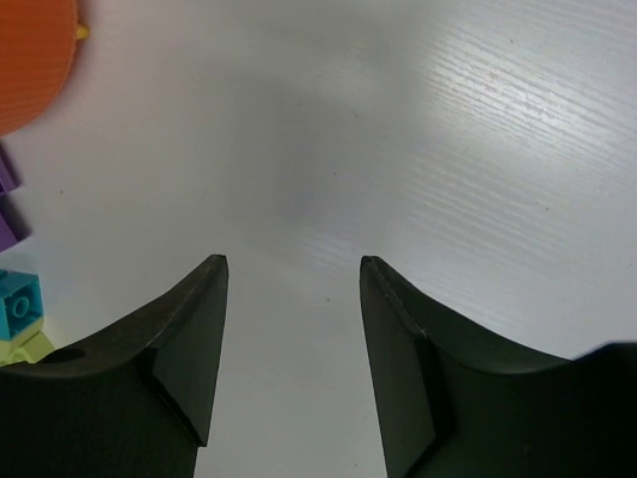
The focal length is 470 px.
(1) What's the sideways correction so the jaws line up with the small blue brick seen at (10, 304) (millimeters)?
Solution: left by 182
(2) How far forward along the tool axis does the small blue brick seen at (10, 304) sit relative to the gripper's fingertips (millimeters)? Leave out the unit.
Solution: 63
